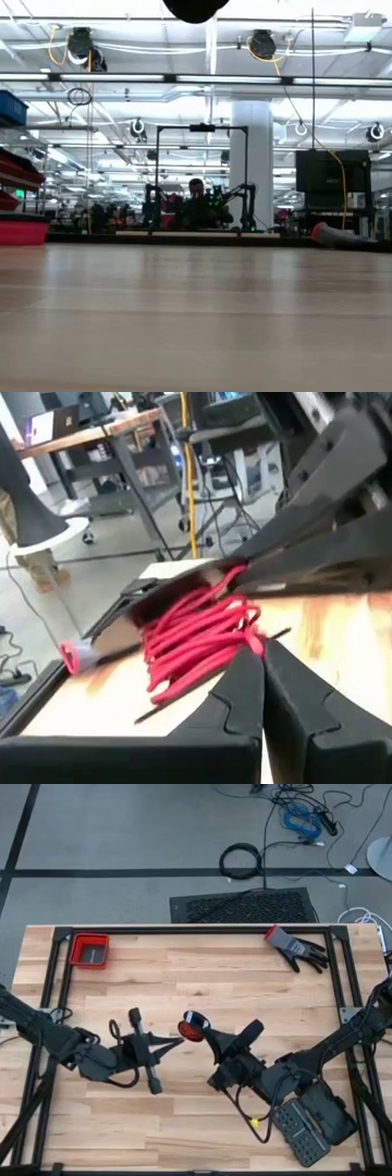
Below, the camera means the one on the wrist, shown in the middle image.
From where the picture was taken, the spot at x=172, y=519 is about 12.0 feet away.
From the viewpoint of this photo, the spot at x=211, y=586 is 0.5 feet away.
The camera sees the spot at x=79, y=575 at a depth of 11.5 feet.
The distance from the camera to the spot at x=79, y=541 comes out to 14.3 feet.
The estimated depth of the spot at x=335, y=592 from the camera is 2.0 feet.
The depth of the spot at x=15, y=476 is 6.3 feet.
